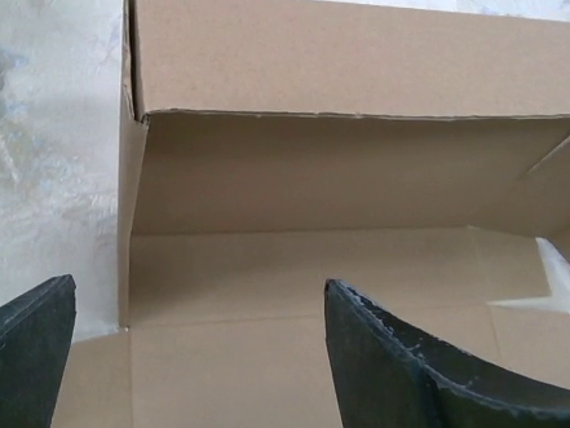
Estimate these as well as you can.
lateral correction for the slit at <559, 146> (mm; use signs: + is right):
+198
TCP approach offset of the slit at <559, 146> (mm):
131
